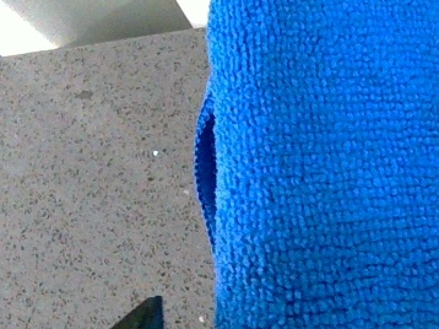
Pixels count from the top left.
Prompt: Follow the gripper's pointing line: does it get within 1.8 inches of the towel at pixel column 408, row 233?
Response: yes

